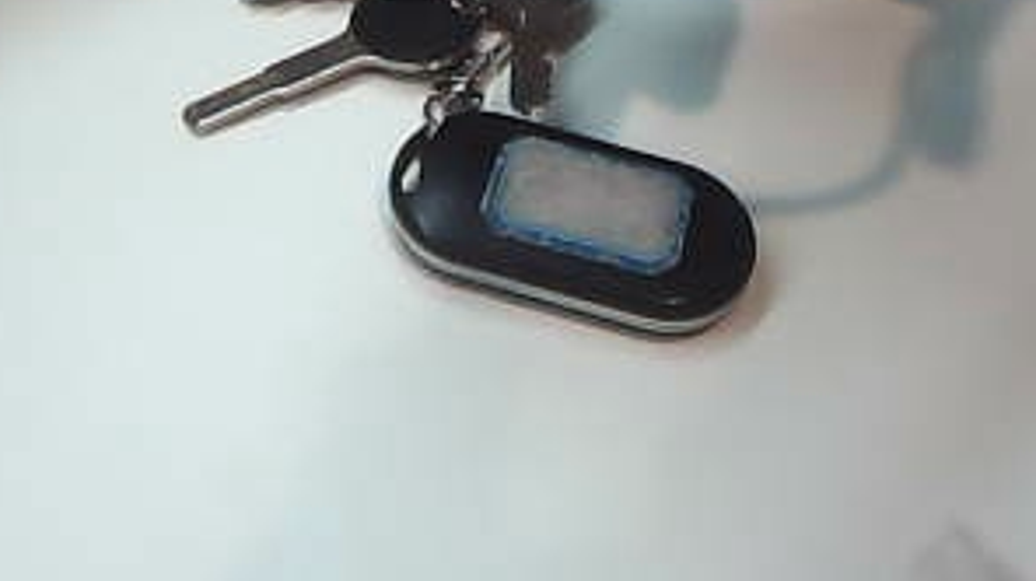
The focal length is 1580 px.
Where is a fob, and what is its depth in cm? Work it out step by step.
Location: (516, 208)
Endpoints: (394, 172), (751, 273)
Size in pixels = √((751 - 394)² + (273 - 172)²) = 371 px
Real size ≈ 6.8 cm
Depth = focal length · real size / size in pixels = 1580 · 6.8 / 371 = 29.0 cm
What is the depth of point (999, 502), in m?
0.277
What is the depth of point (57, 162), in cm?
30.8
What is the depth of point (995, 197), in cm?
31.9
